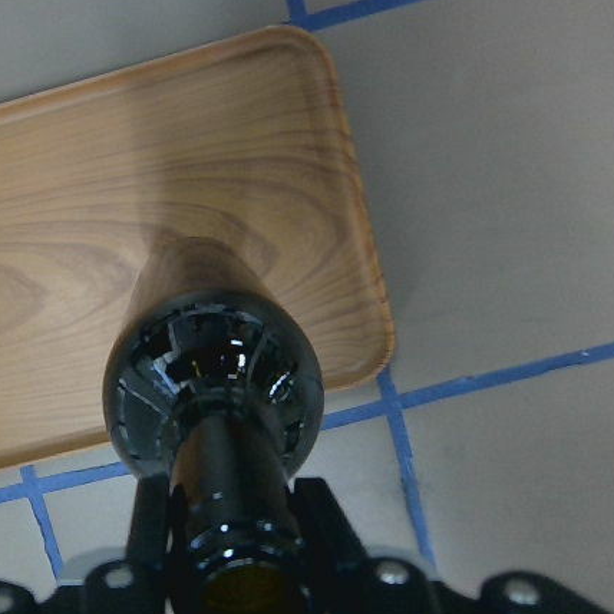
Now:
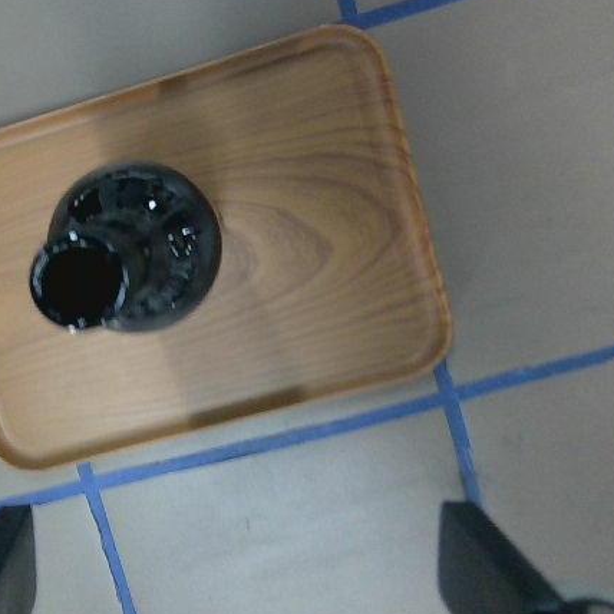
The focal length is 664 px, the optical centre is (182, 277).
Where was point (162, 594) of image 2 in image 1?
out of view
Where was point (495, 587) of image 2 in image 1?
on the gripper
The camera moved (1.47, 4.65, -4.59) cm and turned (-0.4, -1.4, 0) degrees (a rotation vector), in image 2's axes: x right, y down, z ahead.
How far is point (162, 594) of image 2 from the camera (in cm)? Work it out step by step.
Same point in image 1: out of view, so can't triangulate
Depth by eye: about 48.1 cm
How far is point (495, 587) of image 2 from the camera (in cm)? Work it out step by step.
Same point in image 1: it moves with the camera, so can't triangulate
Depth by eye: about 12.0 cm
